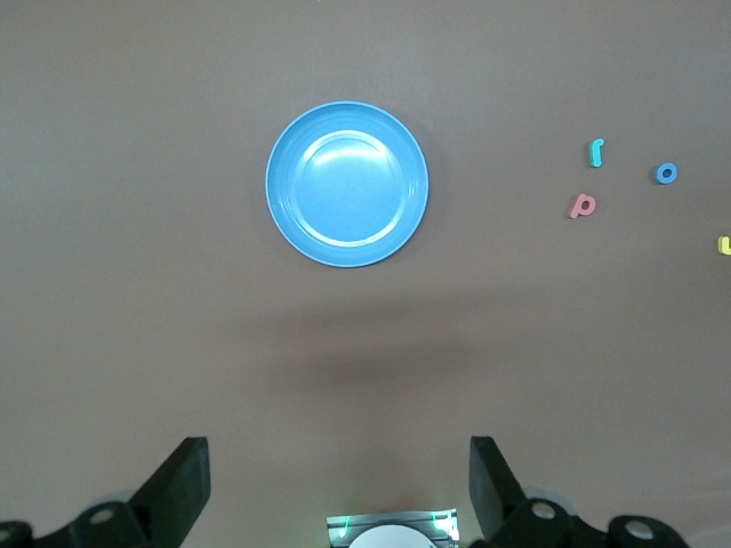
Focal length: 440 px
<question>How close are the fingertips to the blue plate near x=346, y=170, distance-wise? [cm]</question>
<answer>I estimate 43.5 cm.</answer>
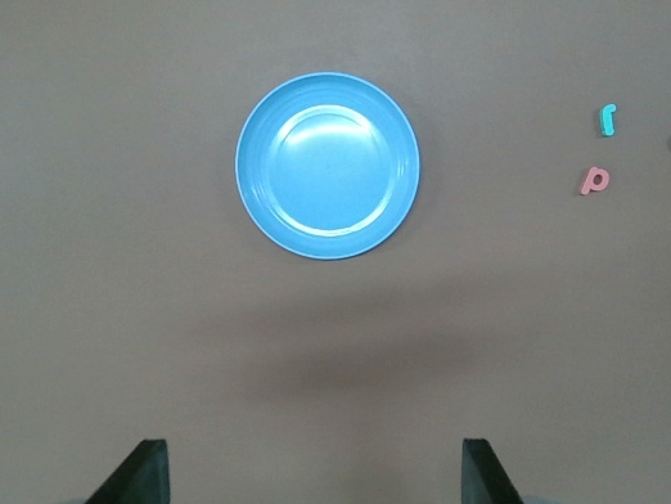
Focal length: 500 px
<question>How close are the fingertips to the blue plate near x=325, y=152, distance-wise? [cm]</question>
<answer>I estimate 42.8 cm.</answer>
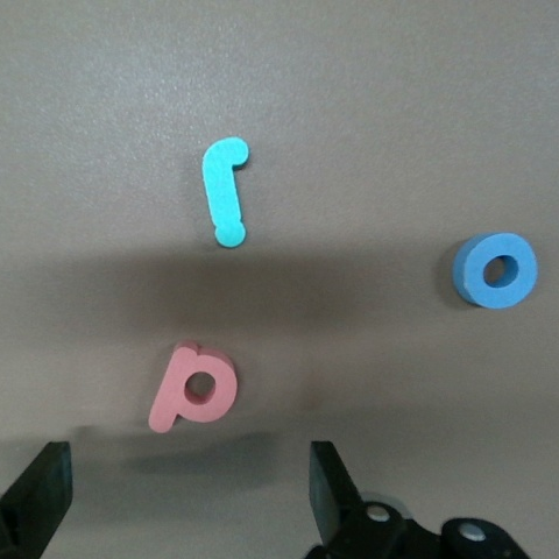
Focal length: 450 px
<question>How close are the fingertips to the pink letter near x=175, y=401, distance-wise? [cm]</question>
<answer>I estimate 2.4 cm.</answer>
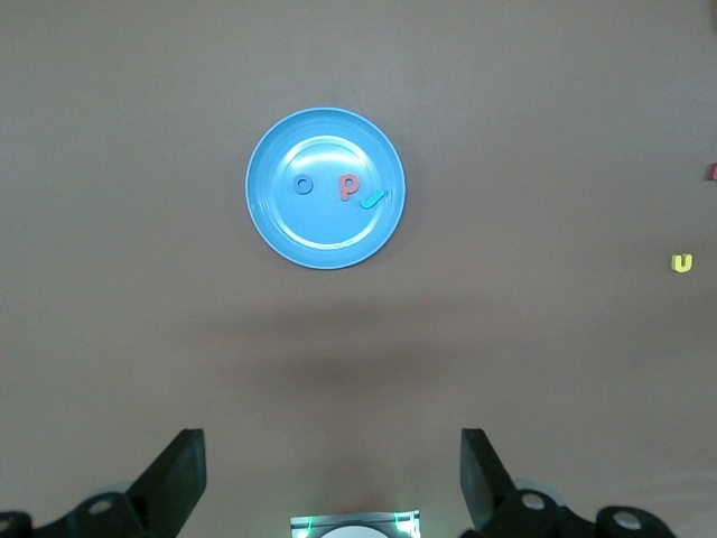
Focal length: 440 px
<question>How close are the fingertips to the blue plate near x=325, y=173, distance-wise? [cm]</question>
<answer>I estimate 43.5 cm.</answer>
